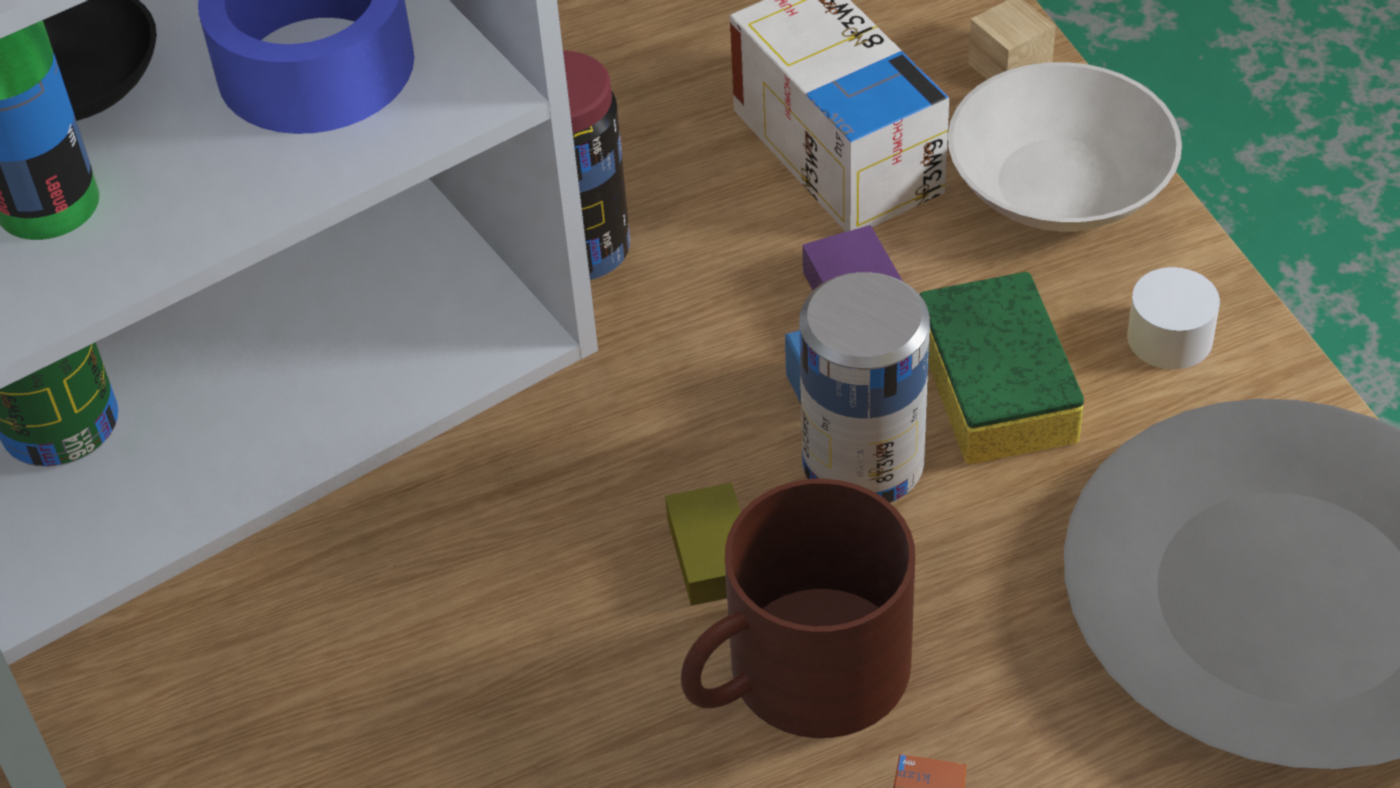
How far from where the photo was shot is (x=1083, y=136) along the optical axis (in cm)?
145.0

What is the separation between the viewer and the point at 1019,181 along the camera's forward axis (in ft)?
4.695

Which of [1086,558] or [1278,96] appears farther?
[1278,96]

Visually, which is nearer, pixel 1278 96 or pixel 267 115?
pixel 267 115

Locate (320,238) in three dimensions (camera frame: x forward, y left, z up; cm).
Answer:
(141.7, 22.6, 9.3)

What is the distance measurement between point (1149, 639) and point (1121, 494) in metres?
0.088

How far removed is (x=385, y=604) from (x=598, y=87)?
30.6cm

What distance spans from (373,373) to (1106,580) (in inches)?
16.74

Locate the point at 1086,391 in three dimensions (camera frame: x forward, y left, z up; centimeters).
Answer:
(132.7, -21.5, 0.1)

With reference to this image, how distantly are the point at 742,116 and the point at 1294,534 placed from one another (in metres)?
0.442

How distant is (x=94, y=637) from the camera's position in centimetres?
124.8

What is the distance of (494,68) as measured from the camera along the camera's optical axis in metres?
1.229

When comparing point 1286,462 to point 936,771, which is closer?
point 936,771

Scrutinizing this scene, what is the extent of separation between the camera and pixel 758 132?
146.8 cm

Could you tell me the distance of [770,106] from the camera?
1434mm

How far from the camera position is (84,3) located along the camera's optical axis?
4.096 ft

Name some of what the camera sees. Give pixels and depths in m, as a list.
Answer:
- block (702,538): 1.246 m
- plate (1250,579): 1.233 m

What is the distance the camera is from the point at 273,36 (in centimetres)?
125.3
